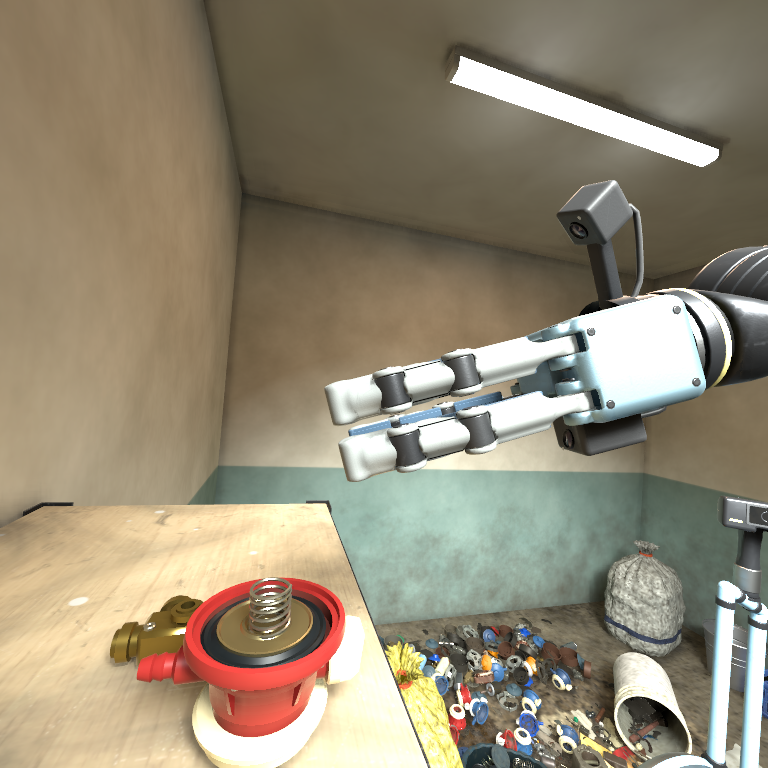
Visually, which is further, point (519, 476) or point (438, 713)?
point (519, 476)

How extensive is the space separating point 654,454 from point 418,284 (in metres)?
2.322

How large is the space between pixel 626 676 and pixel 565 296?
2313 mm

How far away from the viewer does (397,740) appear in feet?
0.656

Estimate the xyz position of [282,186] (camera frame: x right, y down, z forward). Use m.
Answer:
(-0.568, -1.105, 2.028)

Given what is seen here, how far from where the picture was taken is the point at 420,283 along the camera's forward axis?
95.72 inches

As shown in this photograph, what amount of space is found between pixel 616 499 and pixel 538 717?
173.1 centimetres

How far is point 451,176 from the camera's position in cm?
182.1

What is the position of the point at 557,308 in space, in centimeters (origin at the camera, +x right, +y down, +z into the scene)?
(130.8, -56.9, 273.4)

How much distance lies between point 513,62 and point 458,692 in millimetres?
2624

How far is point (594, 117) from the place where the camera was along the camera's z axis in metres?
1.306

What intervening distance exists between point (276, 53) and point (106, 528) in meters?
1.504

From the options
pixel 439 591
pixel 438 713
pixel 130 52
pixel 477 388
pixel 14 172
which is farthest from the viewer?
pixel 439 591

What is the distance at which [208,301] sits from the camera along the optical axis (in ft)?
4.831

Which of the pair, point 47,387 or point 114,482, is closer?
point 47,387

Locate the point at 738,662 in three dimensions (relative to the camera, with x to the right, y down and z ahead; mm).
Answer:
(1945, 1528, 1990)

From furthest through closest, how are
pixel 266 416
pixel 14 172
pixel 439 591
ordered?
pixel 439 591 → pixel 266 416 → pixel 14 172

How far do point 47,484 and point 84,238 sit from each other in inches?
14.60

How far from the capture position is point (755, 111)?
1305 millimetres

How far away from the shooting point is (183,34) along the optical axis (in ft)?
3.026

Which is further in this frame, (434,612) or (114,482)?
(434,612)

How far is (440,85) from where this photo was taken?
129.6cm

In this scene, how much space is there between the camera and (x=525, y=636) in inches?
91.54
